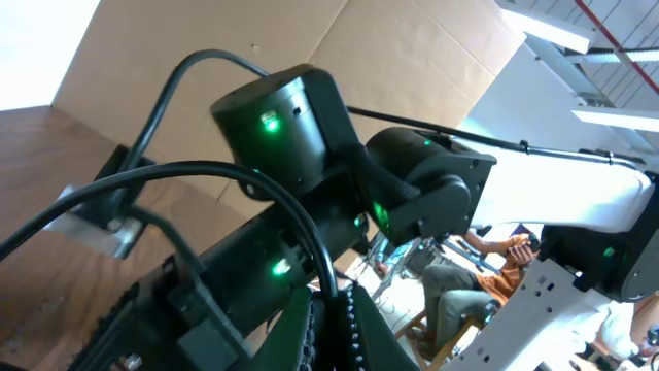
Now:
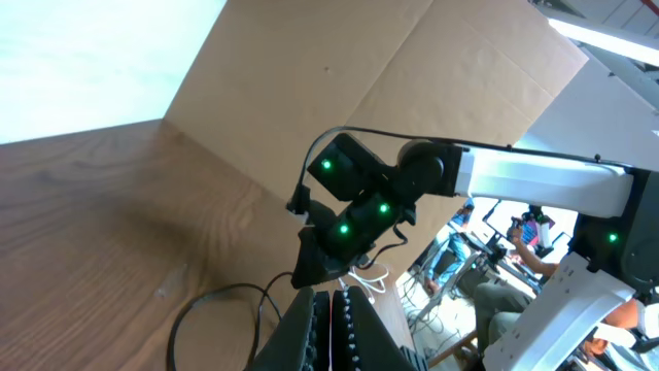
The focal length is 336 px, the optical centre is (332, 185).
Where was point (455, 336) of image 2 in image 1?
[406, 316]
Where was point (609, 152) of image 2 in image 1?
[534, 134]
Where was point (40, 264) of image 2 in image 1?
out of view
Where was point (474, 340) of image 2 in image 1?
[423, 319]
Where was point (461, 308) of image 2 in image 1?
[411, 287]
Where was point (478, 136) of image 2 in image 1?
[421, 119]
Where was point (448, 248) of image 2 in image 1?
hidden
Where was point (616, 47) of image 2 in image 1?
[542, 32]
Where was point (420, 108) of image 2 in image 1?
[360, 90]
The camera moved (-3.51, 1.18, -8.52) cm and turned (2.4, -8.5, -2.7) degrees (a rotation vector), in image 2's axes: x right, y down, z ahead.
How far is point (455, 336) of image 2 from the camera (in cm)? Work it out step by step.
Match in image 1: (406, 316)
Lens distortion: small
With the camera's turn undone = (406, 316) rotated by (-2.4, 8.5, 2.7) degrees = (455, 344)
Parallax in y = 344 - 336 = 8 px, too small to triangulate
Depth ≈ 307.2 cm
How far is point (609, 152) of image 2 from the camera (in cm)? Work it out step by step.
Match in image 1: (534, 134)
Lens distortion: small
With the camera's turn undone = (534, 134) rotated by (-2.4, 8.5, 2.7) degrees = (610, 155)
Parallax in y = 155 - 152 = 3 px, too small to triangulate
Depth ≈ 312.4 cm
